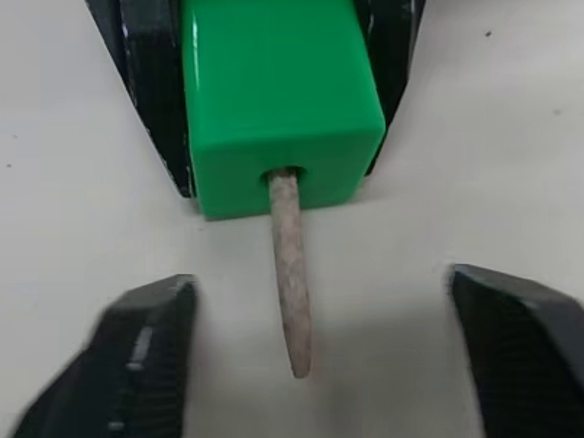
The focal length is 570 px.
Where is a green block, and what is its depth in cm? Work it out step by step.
Position in the image: (280, 84)
Endpoints: (187, 103), (373, 89)
Size in the image = sqrt((373 - 187)^2 + (103 - 89)^2) = 187 px
Physical size: about 2.8 cm
Depth = focal length * physical size / size in the image = 570 * 2.8 / 187 = 8.5 cm
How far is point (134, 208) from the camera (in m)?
0.11
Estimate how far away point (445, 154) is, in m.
0.11
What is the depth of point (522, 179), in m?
0.11
